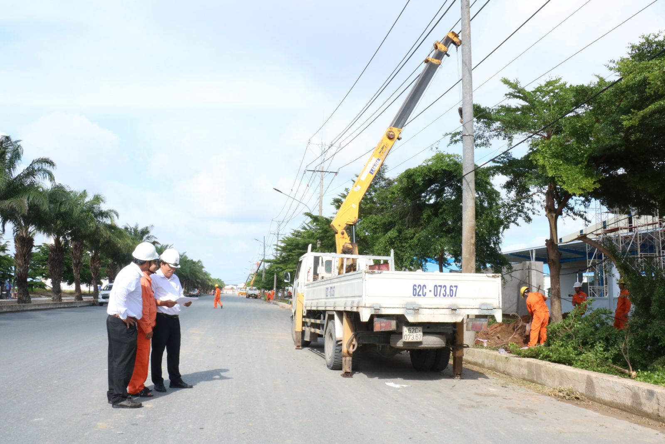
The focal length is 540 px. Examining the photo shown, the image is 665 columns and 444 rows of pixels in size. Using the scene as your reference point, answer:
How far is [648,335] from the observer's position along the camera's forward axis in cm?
815

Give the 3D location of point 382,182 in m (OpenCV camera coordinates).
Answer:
(2.63, -2.10, 28.47)

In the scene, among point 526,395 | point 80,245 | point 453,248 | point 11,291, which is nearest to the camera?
point 526,395

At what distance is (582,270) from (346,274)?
31.7 feet

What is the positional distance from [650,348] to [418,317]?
3.61 metres

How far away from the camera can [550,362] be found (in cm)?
895

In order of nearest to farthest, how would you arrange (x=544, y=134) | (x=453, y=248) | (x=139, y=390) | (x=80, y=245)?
(x=139, y=390) < (x=544, y=134) < (x=453, y=248) < (x=80, y=245)

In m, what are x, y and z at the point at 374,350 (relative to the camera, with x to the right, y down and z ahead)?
(0.81, 2.50, 10.50)

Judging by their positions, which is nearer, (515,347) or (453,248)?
(515,347)

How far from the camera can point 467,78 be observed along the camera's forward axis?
12.8 m

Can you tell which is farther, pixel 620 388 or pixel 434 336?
pixel 434 336

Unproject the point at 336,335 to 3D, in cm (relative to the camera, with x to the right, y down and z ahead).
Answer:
(7, 200, 955)

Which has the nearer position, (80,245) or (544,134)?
(544,134)

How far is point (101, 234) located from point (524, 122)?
31882 millimetres

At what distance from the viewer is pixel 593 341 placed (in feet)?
30.1

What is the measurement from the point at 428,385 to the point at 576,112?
6904 millimetres

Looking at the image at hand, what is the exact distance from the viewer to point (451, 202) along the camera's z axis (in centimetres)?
1734

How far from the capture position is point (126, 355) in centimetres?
606

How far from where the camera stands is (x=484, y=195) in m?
16.4

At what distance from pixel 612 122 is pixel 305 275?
7.74 metres

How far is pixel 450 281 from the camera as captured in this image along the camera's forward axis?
347 inches

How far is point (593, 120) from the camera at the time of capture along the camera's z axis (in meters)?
9.86

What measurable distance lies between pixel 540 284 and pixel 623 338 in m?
11.6
